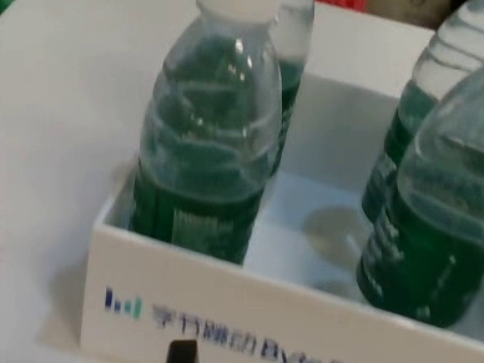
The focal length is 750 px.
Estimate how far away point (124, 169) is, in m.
0.495
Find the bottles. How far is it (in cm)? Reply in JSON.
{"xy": [206, 142], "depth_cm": 30.8}
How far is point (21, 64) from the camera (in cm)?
56.9
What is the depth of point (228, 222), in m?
0.334
